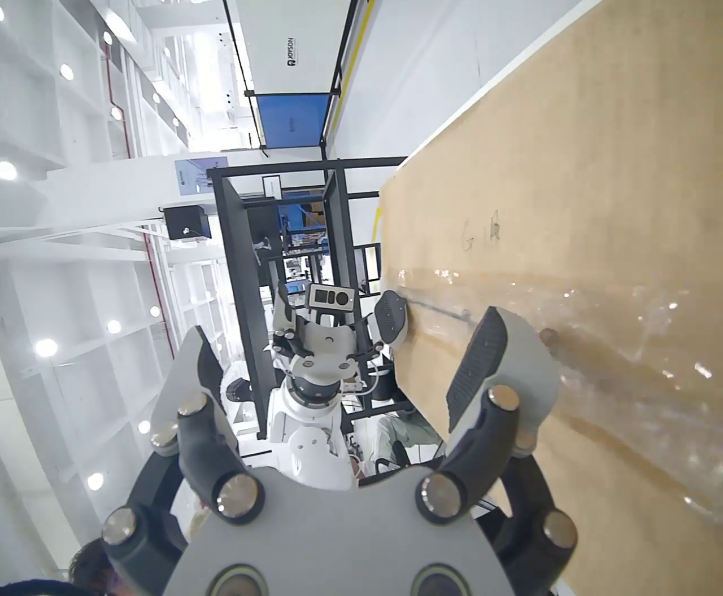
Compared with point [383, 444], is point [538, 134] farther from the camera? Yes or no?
No
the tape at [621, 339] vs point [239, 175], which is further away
Point [239, 175]
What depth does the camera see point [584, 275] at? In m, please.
0.098 m
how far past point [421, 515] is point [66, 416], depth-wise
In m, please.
2.668 m
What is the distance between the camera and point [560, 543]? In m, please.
0.058 m
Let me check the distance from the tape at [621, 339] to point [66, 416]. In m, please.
4.326 m
